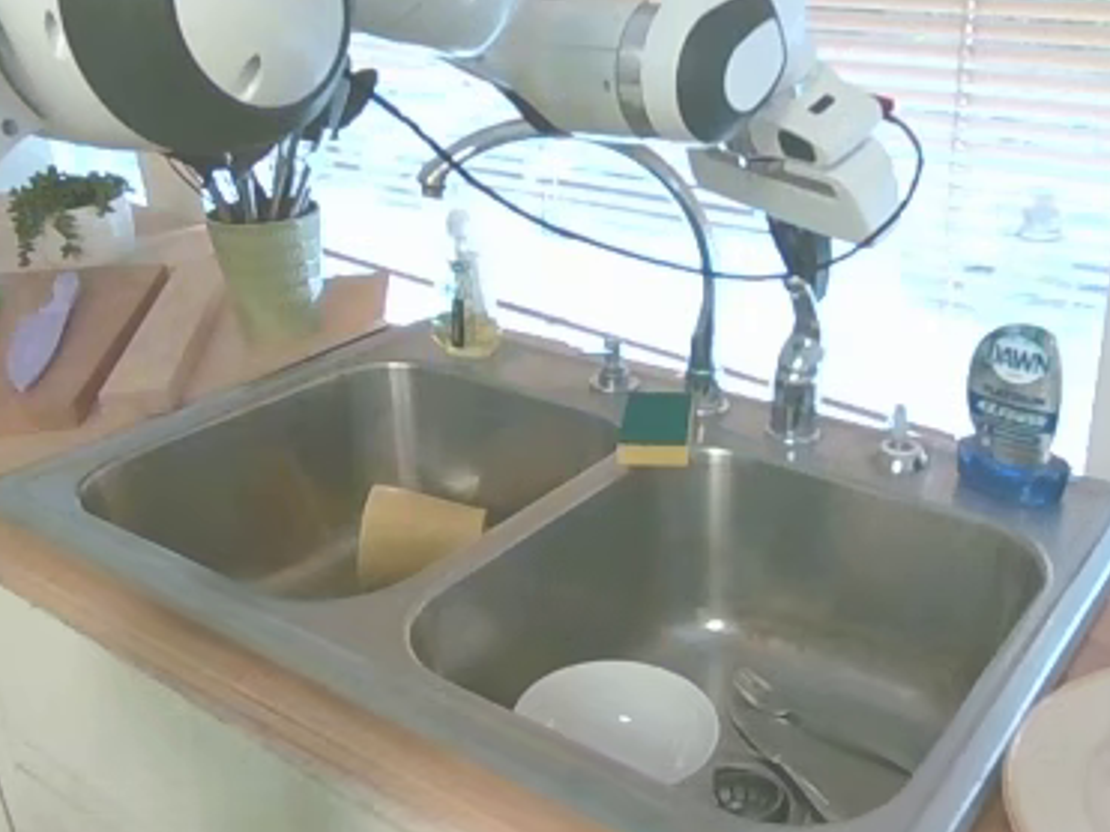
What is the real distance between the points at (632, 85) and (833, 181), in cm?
16.8
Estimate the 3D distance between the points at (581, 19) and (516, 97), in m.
0.067
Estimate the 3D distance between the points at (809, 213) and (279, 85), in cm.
53.5
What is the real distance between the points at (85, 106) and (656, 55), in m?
0.386
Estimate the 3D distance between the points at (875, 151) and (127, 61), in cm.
55.9
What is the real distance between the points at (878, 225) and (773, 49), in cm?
15.8
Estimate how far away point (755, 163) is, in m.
0.871
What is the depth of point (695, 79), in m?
0.717
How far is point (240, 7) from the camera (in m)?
0.386
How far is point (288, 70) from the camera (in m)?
0.408
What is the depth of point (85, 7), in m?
0.376
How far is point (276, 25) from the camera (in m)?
0.396
